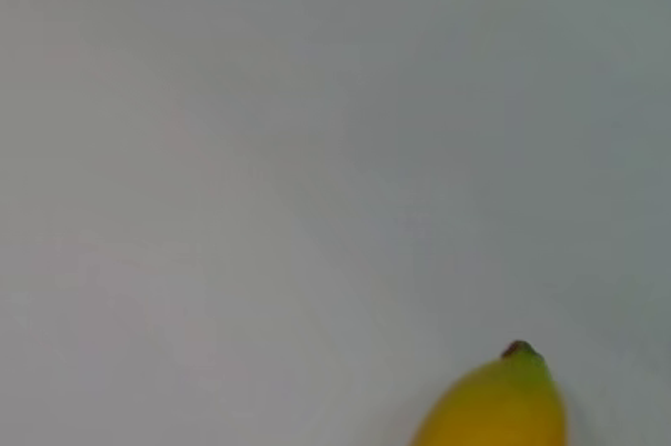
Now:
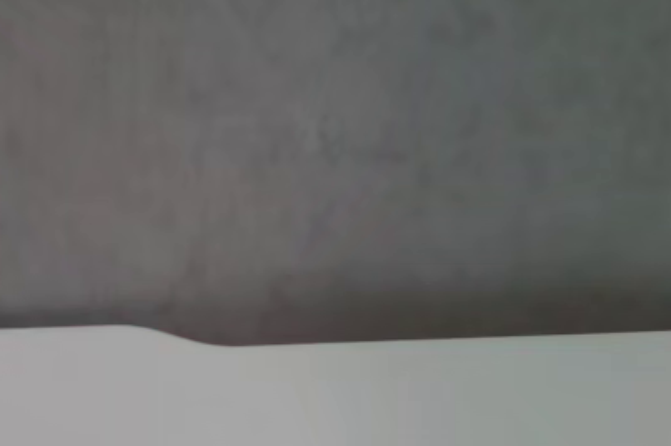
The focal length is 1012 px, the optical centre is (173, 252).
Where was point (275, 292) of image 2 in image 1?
out of view
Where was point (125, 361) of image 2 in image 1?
out of view
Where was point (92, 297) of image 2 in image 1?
out of view
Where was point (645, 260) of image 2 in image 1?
out of view
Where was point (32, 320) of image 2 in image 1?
out of view
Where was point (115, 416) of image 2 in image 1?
out of view
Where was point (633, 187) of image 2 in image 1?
out of view
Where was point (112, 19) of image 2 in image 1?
out of view
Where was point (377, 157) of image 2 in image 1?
out of view
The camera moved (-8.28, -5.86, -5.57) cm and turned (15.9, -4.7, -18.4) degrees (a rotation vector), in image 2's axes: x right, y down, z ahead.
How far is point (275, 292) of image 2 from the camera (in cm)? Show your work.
In image 1: out of view, so can't triangulate
Depth by eye ≈ 52.6 cm
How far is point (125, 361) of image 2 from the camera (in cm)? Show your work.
In image 1: out of view, so can't triangulate
Depth by eye ≈ 49.0 cm
